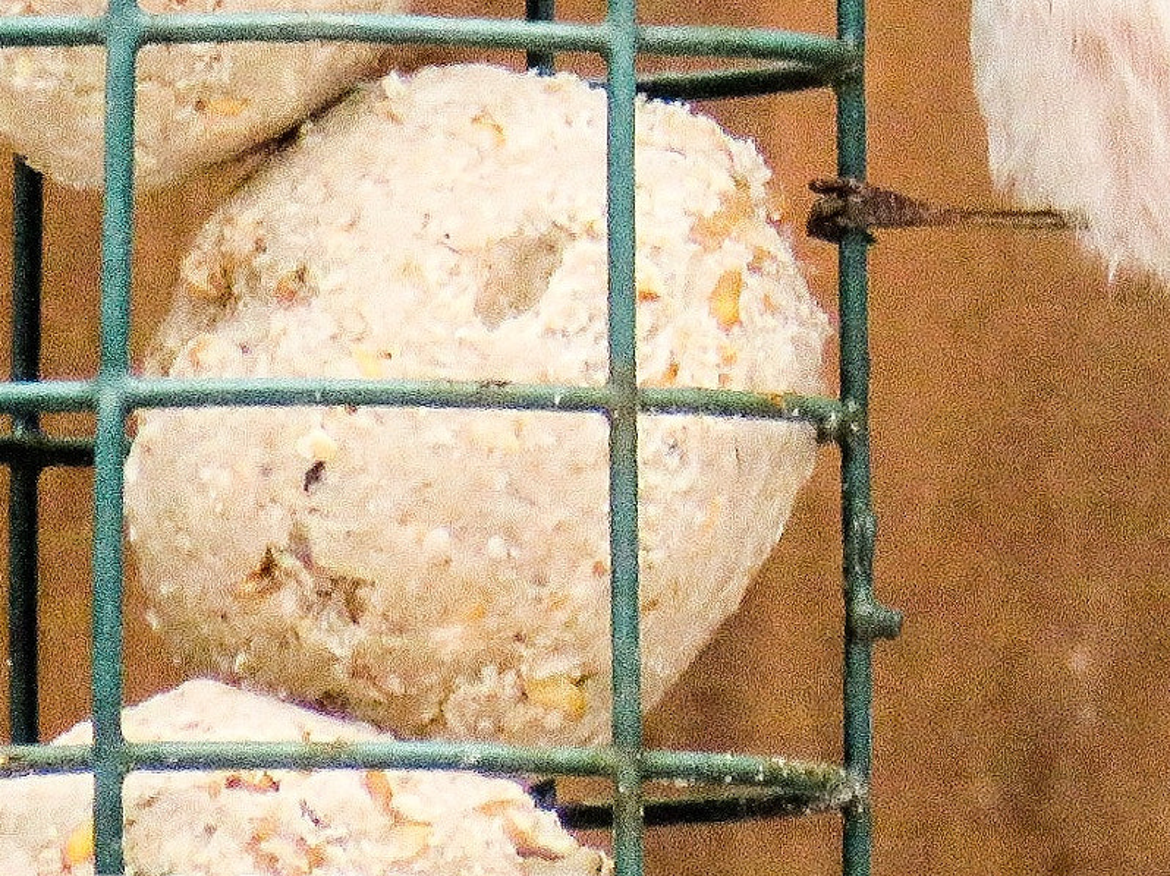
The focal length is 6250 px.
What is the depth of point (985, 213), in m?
0.553
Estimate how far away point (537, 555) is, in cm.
45.5
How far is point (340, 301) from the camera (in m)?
0.453
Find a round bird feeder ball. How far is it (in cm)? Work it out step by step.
Position in the image: (469, 495)
Opposite edges: (217, 670), (727, 139)
Size in pixels = sqrt((727 - 217)^2 + (670 - 139)^2) = 736 px
Real size: about 5.4 cm
Distance = focal length * real size / size in pixels = 6250 * 5.4 / 736 = 45.9 cm
